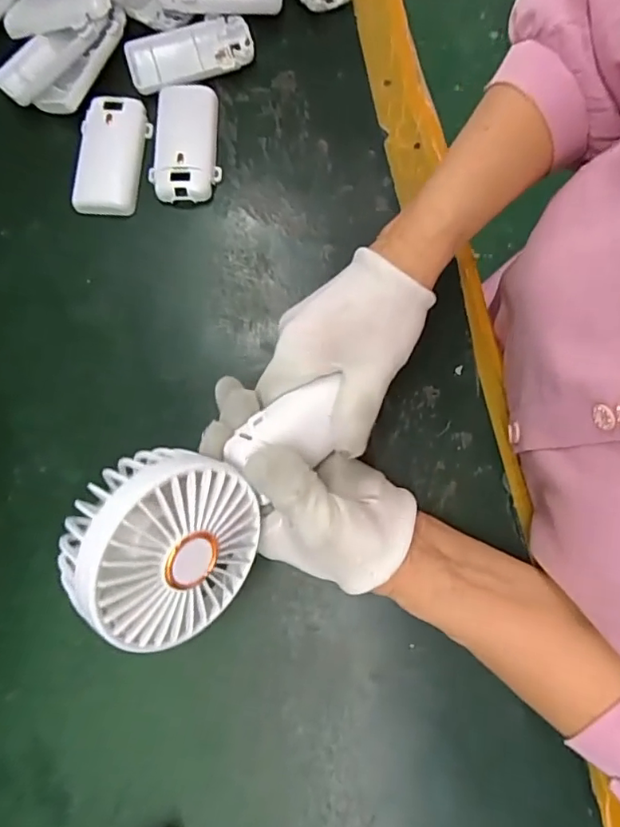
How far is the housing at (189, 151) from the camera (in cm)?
41.4
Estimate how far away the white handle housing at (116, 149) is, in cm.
40.9
